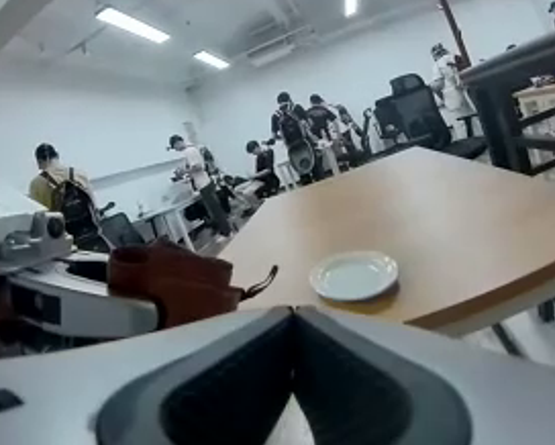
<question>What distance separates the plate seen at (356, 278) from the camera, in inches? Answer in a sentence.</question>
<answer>The plate seen at (356, 278) appears at a camera distance of 18.2 inches.</answer>
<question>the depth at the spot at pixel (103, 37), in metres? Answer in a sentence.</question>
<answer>The camera sees the spot at pixel (103, 37) at a depth of 3.089 metres.</answer>
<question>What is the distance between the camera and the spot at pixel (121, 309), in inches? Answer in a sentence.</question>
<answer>The spot at pixel (121, 309) sits 6.9 inches from the camera.</answer>
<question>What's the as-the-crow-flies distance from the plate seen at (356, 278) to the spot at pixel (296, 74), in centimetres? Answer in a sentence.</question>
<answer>The segment joining the plate seen at (356, 278) and the spot at pixel (296, 74) has a length of 510.8 centimetres.</answer>
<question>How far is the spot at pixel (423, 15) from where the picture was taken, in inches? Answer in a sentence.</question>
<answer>The estimated depth of the spot at pixel (423, 15) from the camera is 165.7 inches.</answer>
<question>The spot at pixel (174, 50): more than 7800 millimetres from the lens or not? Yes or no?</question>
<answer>no</answer>
